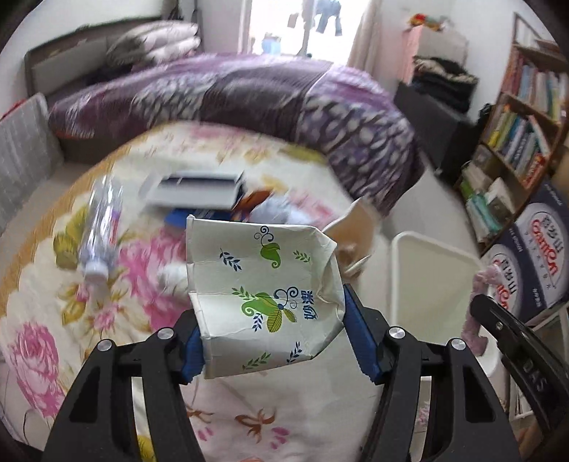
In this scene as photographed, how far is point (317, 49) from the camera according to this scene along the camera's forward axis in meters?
1.86

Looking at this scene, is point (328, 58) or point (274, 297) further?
point (328, 58)

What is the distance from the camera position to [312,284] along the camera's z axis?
0.11 m

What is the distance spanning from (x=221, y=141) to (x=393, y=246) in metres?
0.38

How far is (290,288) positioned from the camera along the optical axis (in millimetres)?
106

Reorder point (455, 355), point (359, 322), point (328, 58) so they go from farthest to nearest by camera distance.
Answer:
point (328, 58)
point (359, 322)
point (455, 355)

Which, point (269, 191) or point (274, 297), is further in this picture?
point (269, 191)

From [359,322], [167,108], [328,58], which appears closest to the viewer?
[359,322]

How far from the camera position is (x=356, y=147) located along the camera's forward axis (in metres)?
0.46

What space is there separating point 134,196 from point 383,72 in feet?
8.16

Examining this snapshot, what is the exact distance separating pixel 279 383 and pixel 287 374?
12 mm

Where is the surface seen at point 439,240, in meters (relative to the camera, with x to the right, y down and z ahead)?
(0.591, 0.035, 0.704)

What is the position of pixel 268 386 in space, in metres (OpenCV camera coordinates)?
(-0.015, 0.142, 0.169)

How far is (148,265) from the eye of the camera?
0.772 feet

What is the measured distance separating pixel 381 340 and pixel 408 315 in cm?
21.3

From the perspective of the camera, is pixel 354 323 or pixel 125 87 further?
pixel 125 87

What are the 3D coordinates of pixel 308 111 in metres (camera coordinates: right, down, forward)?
(0.056, -0.275, 0.460)

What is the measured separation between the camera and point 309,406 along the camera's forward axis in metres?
0.16

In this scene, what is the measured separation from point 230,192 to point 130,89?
0.73 meters

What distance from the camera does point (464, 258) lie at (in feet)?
1.00

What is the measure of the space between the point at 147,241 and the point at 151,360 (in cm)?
24.5

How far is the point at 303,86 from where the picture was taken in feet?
1.73

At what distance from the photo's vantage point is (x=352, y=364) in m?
0.19
